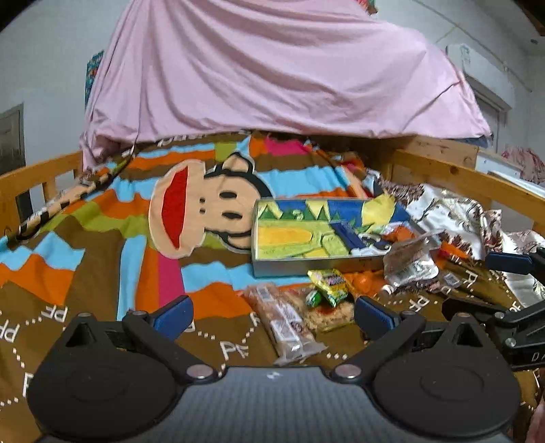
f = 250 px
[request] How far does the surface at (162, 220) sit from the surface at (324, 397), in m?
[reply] Around 0.513 meters.
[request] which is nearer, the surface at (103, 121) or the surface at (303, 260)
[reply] The closer one is the surface at (303, 260).
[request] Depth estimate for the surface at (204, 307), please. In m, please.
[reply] It's about 0.313 meters away.
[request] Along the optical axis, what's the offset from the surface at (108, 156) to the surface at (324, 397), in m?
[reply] Roughly -0.658 meters.
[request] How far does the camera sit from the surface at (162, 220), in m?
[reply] 0.494 meters.
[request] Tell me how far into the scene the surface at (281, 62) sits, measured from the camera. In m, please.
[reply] I'd estimate 0.697 meters.
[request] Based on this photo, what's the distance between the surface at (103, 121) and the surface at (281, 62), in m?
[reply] roughly 0.636 meters
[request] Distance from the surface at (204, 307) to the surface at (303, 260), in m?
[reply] Straight line: 0.166 meters.
